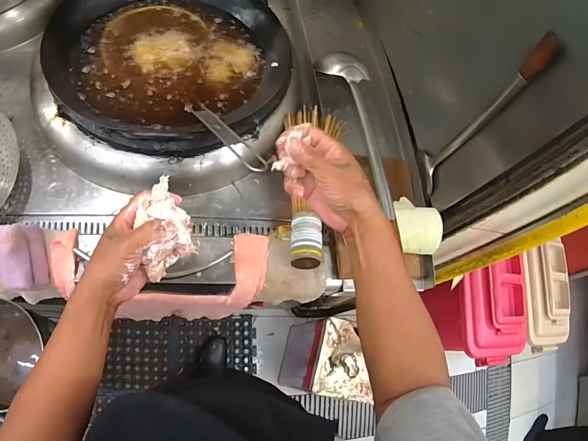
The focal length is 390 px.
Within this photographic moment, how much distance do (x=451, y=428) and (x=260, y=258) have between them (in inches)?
15.75

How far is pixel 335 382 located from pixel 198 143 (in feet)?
2.560

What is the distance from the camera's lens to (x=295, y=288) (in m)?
0.643

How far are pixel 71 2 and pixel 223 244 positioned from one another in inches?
22.07

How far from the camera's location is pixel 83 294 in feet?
1.183

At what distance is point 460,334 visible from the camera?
1013mm

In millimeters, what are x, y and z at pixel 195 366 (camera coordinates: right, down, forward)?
(-320, 496, 1207)

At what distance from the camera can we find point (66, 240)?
0.500 m

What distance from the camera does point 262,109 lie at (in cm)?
63.9

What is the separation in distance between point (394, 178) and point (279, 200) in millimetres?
236

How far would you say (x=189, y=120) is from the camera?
60.5cm

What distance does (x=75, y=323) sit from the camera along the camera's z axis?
1.142 ft

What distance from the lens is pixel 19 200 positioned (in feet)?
1.860

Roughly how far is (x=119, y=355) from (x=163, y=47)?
99.7 cm

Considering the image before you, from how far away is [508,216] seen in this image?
57.0 cm

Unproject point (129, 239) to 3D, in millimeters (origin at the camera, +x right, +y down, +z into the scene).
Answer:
(-173, 19, 379)

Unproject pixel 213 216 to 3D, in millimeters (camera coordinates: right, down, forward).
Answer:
(-145, -7, 683)
